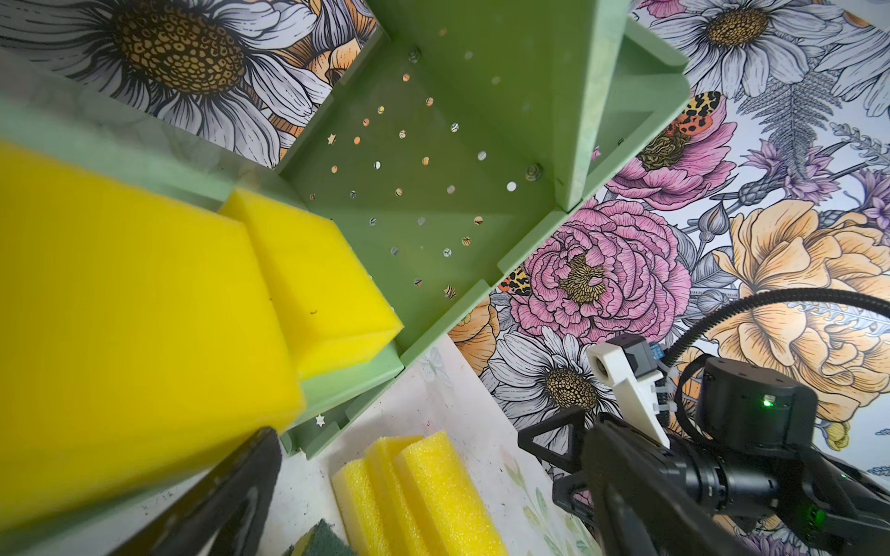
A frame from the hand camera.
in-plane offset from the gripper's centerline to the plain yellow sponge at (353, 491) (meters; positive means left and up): 0.061, -0.171
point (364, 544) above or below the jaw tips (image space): below
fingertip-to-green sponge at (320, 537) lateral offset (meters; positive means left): 0.063
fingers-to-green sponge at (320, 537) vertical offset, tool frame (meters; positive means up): -0.120
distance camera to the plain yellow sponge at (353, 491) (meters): 0.248
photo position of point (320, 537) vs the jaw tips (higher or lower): lower
